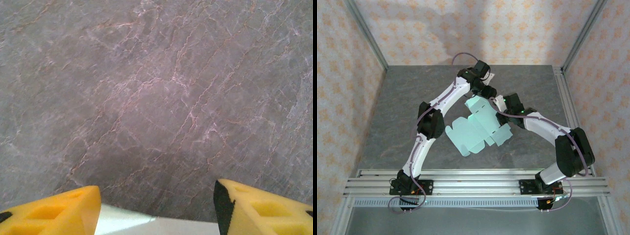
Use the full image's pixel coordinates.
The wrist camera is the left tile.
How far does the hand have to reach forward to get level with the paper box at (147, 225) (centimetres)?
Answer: The along-axis distance from the fingertips to the paper box at (147, 225) works out to 6.3 cm.
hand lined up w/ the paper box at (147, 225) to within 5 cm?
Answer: no
